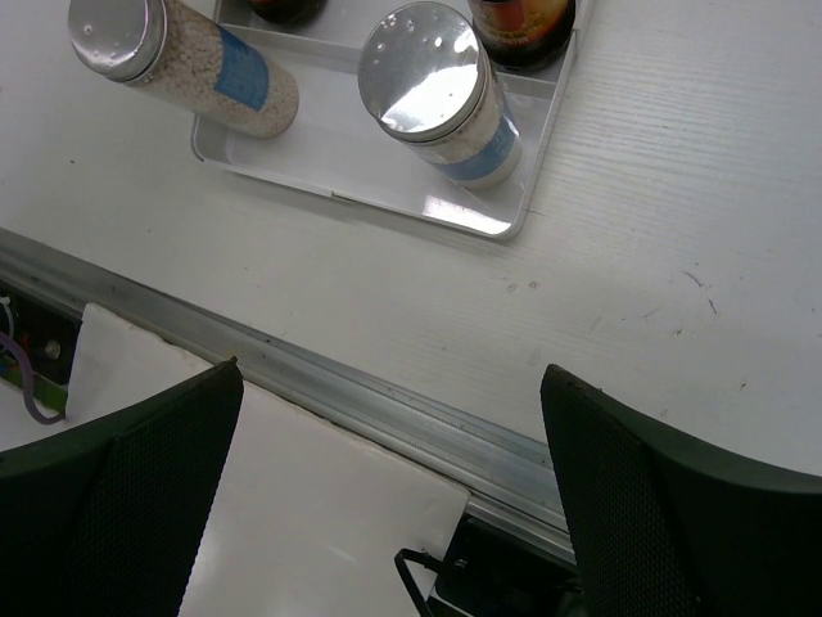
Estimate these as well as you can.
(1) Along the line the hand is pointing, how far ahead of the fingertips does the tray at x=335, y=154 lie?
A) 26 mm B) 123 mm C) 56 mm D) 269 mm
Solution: D) 269 mm
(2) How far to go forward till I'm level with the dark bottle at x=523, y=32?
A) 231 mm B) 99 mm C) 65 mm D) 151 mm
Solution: A) 231 mm
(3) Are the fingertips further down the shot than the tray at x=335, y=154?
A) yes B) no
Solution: A) yes
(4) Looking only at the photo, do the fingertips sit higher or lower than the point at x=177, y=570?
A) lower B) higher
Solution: B) higher
